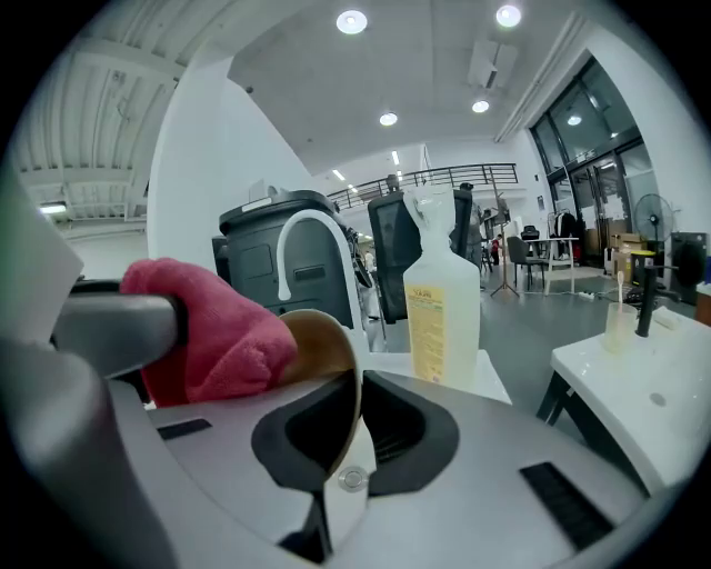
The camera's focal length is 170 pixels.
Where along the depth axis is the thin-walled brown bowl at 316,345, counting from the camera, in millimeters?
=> About 127 mm
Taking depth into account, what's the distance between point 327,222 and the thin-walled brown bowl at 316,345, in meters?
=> About 0.216 m
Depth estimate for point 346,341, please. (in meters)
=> About 0.107 m
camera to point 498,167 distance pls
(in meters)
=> About 3.968 m
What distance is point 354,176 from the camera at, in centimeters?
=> About 523.8 cm
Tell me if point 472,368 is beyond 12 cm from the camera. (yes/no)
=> Yes
